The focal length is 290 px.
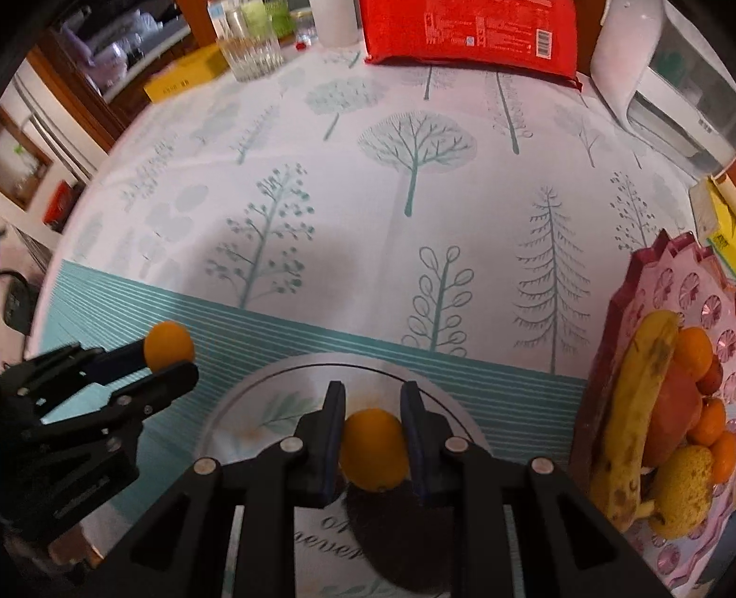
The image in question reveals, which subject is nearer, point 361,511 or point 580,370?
point 361,511

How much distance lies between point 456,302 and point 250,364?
5.31 inches

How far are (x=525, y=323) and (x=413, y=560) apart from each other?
0.518ft

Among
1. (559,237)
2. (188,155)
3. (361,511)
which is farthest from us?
(188,155)

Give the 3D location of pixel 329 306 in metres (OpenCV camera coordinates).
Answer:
(-0.024, 0.004, 0.177)

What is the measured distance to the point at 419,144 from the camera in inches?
8.43

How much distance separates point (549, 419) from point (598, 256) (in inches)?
5.12

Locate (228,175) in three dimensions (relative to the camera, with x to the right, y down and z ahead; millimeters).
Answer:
(-130, -117, 228)

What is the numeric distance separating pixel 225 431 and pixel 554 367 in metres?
0.216

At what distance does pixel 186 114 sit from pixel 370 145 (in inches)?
12.23

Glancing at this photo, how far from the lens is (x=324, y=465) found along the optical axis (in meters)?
0.073

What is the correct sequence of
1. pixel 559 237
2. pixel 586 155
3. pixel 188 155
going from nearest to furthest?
1. pixel 559 237
2. pixel 586 155
3. pixel 188 155

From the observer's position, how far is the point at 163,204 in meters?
0.232

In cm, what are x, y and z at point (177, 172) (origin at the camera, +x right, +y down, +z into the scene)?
(-21.0, -14.3, 24.6)

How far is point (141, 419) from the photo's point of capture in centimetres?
9.2

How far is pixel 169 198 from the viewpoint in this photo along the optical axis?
0.763 feet

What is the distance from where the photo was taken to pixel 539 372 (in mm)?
150

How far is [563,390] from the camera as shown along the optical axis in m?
0.144

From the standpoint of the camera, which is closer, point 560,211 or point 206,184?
point 560,211

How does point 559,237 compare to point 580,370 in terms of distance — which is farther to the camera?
point 559,237

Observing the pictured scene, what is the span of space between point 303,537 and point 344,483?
0.057m

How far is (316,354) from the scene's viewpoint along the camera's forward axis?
0.168 metres

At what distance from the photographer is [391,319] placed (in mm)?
171
